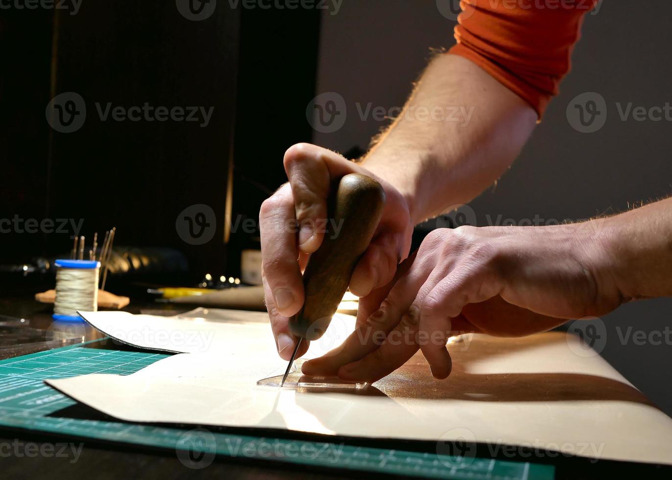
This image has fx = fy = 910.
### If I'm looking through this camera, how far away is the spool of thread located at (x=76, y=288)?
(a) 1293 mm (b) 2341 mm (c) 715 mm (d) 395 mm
c

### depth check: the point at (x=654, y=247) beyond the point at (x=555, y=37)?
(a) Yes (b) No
b

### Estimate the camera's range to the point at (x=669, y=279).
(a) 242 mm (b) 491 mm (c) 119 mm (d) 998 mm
b

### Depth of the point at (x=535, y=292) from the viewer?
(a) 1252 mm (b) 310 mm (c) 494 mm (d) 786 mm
c

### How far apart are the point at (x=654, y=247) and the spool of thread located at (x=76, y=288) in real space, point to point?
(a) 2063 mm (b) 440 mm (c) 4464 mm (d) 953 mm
b

